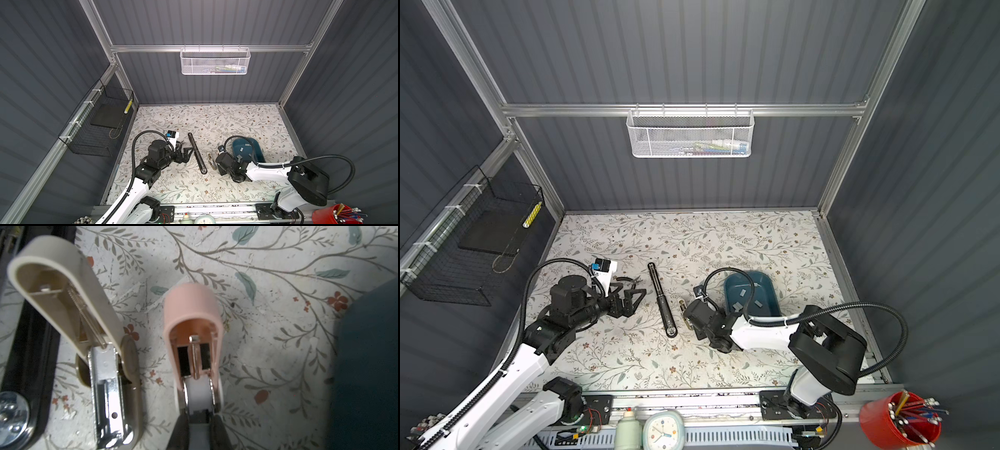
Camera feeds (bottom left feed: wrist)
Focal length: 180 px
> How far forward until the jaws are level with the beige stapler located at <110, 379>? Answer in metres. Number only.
0.017
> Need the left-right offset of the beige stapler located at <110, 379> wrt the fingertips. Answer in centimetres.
5.0 left
